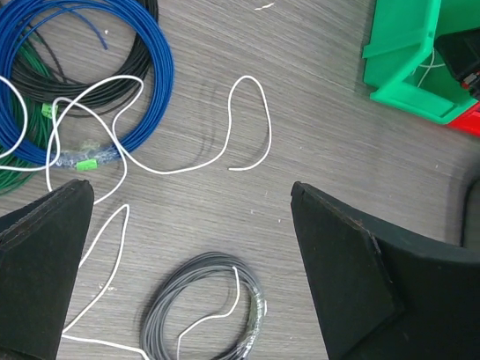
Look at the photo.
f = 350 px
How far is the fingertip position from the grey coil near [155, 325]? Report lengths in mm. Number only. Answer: 194
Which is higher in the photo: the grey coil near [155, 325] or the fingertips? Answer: the fingertips
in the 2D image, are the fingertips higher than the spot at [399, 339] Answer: yes
